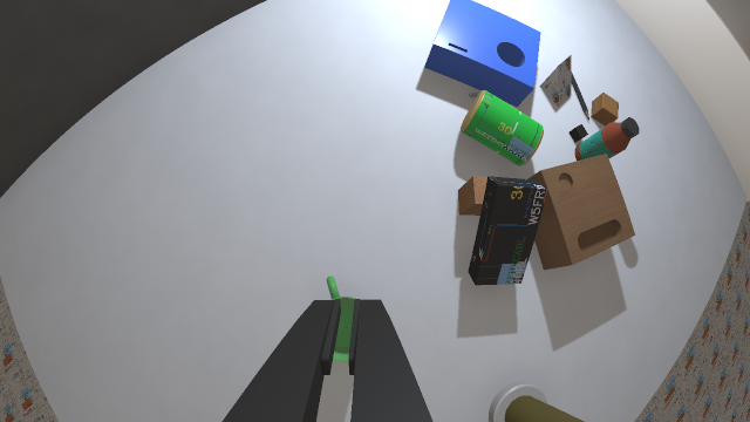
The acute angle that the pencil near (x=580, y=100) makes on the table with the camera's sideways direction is 80°.
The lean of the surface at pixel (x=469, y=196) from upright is 1°.
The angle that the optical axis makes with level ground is 75°.
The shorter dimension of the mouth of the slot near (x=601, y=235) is 1.1 in.
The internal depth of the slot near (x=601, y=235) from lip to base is 0.6 in.
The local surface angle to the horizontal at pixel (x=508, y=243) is 37°.
